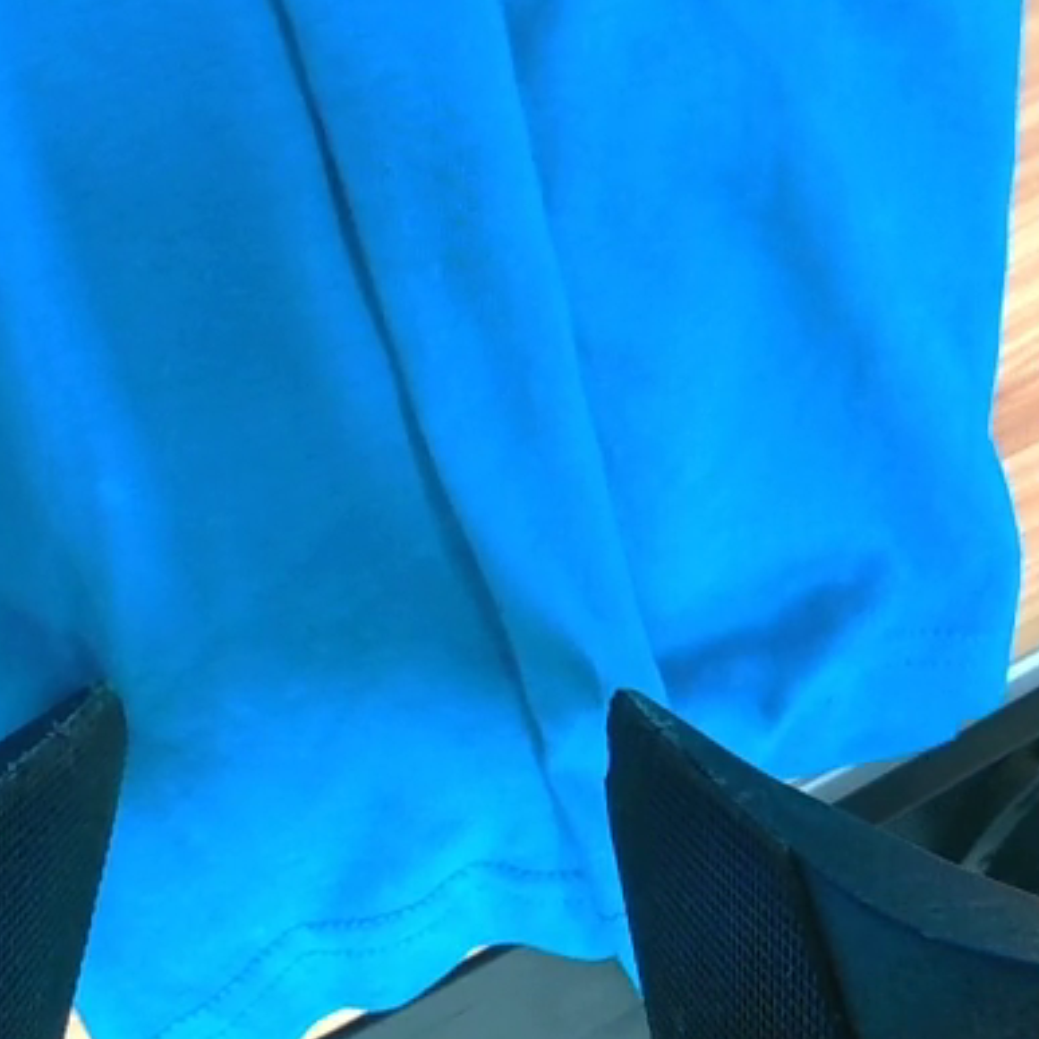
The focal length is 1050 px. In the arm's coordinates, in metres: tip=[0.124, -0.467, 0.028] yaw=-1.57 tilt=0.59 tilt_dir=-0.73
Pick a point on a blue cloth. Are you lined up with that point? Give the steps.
Blue cloth: pixel (377, 379)
Going straight down, the gripper lands at: (330, 684)
Gap right in the image ≈ 0.008 m
Gap up in the image ≈ 0.046 m
Image right, in the arm's axes = (cos(yaw), sin(yaw)) = (cos(-1.57), sin(-1.57)) = (0.001, -1.000)
Image up, in the arm's axes = (-sin(yaw), cos(yaw)) = (1.000, 0.001)
Move = gap right × image right + gap up × image up = 0.008 × (0.001, -1.000) + 0.046 × (1.000, 0.001) = (0.046, -0.008) m
New position = tip + move = (0.124, -0.467) + (0.046, -0.008) = (0.170, -0.475) m
Distance to move = √(0.046² + (-0.008)²) = 0.047 m
Lined up (within 0.02 m)? 0.047 ≥ 0.02, so no
